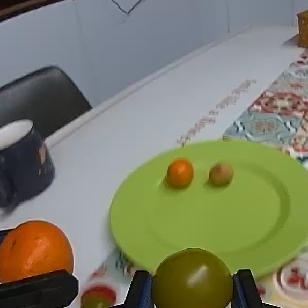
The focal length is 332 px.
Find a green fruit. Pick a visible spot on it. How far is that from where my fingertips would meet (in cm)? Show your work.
Where the fingertips would meet: at (195, 282), depth ≈ 12.9 cm
Green fruit: at (192, 285), depth ≈ 10.7 cm
Ahead = object depth − fingertip depth = 10.7 − 12.9 = -2.2 cm
Right of the fingertips ≈ -0.1 cm
Down from the fingertips ≈ -0.5 cm
Total distance = √(ahead² + right² + down²) = √((-2.2)² + (-0.1)² + (-0.5)²) = 2.3 cm
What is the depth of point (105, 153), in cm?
48.5
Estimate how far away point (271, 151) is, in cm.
39.4
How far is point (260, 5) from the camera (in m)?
1.770
